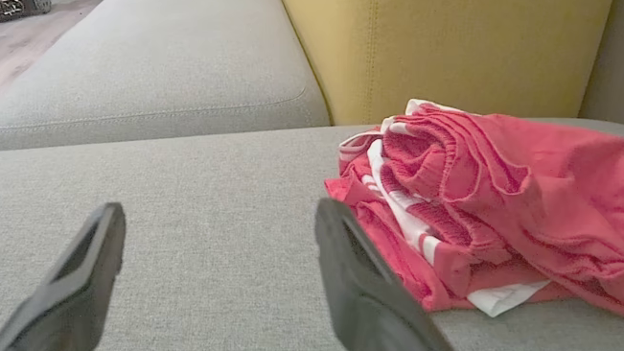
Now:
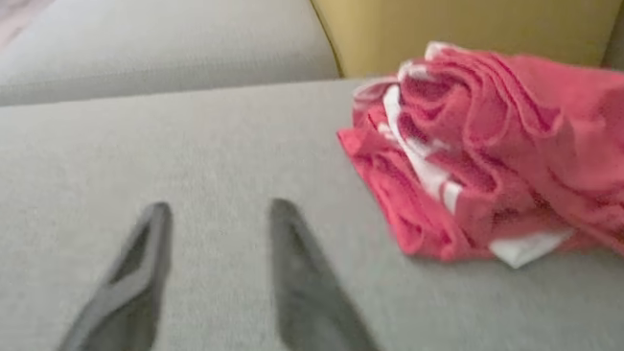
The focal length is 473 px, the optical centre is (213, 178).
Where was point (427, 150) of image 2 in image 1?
[409, 202]
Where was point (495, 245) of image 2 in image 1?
[473, 296]
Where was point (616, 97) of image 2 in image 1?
[585, 153]
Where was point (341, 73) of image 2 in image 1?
[331, 120]
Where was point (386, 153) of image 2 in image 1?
[370, 204]
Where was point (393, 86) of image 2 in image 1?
[376, 140]
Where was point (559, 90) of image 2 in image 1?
[529, 148]
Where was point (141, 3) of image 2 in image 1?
[138, 49]
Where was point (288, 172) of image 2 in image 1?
[278, 220]
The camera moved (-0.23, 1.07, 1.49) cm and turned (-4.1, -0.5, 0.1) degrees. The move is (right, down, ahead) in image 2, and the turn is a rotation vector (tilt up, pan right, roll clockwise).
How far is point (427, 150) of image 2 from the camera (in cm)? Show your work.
Match in image 1: (409, 202)
Lens distortion: small
With the camera's turn undone = (409, 202) rotated by (4.1, 0.5, -0.1) degrees = (414, 168)
Parallax in y = 168 − 150 = 18 px
Pixels from centre = 168 − 178 = -10 px
Depth = (focal length × move down − pixels from centre × move ahead) / parallax = (473 × 1.07 − (-10) × 1.49) / 18 = (506.11 − (-14.9)) / 18 = 521.01 / 18 = 28.9 cm
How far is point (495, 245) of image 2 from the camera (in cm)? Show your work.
Match in image 1: (473, 296)
Lens distortion: small
With the camera's turn undone = (473, 296) rotated by (4.1, 0.5, -0.1) degrees = (475, 261)
Parallax in x = 475 − 495 = -20 px
Pixels from centre = 475 − 213 = 262 px
Depth = (focal length × move right − pixels from centre × move ahead) / parallax = (473 × (-0.23) − 262 × 1.49) / (-20) = (-108.79 − 390.38) / (-20) = -499.17 / (-20) = 25.0 cm
